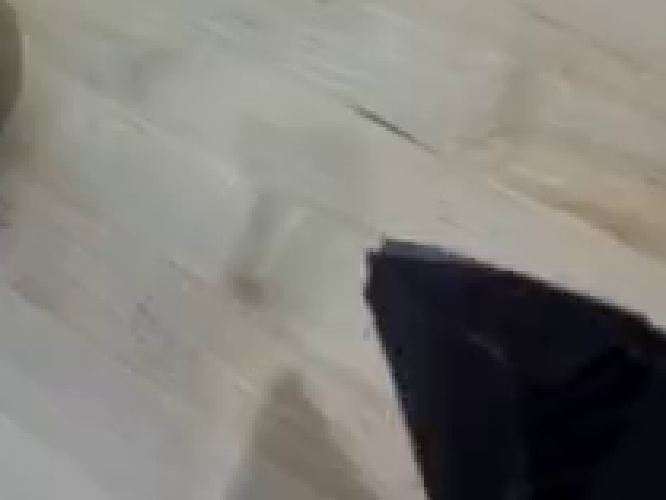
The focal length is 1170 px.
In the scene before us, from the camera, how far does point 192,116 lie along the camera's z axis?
0.484 meters

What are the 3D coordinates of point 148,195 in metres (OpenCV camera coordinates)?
(-0.077, -0.022, 0.481)

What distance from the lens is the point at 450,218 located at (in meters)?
0.464

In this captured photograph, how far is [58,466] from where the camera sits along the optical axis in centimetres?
46.8

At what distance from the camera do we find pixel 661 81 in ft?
1.516

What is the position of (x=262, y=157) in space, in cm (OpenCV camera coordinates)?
(-2.9, -3.8, 47.7)

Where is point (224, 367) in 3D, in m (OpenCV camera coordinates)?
(-0.043, 0.047, 0.466)

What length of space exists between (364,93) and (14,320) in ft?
0.566

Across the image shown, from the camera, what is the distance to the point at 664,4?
18.36 inches

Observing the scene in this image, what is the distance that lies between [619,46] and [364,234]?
11.8 centimetres

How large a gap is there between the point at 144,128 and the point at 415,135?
111 mm

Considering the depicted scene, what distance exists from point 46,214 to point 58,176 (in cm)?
1.7

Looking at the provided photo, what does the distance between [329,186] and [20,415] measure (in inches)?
6.23

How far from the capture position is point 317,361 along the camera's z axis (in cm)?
46.2

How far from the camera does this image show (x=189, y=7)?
49.2 centimetres

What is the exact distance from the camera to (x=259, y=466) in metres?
0.458

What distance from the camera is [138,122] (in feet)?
1.597

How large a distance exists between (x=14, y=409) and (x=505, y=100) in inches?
9.15
